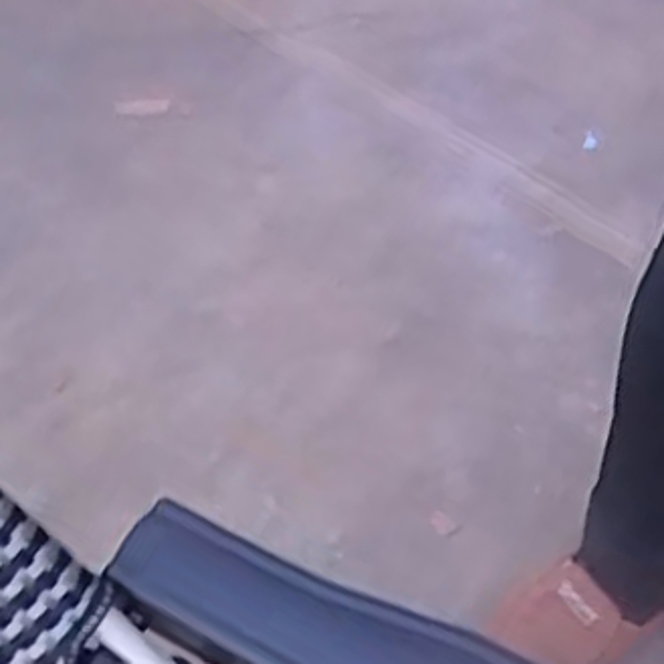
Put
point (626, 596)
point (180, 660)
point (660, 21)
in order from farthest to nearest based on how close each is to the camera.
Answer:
point (660, 21), point (626, 596), point (180, 660)

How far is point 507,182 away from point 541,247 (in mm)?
91

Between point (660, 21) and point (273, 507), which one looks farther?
point (660, 21)

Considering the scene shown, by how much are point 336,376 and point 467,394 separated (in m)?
0.129

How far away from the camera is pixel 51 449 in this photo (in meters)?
1.122

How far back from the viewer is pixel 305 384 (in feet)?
3.870

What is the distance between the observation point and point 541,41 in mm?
1393

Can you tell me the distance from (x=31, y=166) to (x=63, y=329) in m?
0.245

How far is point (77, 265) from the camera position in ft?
4.124

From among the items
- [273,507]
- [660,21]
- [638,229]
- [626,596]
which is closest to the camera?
[626,596]

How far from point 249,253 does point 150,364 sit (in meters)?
0.164

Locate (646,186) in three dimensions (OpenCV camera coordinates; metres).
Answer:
(0.325, -0.150, 1.253)

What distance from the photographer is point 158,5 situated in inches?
56.96

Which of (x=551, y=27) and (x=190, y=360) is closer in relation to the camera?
(x=190, y=360)

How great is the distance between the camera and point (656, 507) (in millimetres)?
863

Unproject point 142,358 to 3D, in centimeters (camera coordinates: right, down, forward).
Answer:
(-18.4, 2.6, 118.3)

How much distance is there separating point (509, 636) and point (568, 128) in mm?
577

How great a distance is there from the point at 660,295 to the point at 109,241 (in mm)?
643

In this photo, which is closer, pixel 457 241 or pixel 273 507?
pixel 273 507

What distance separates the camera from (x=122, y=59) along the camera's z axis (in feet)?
4.657

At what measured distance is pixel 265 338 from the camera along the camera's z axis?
1.203 meters

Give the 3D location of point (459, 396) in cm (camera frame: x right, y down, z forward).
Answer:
(12.2, 6.2, 116.1)

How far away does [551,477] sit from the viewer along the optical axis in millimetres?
1085
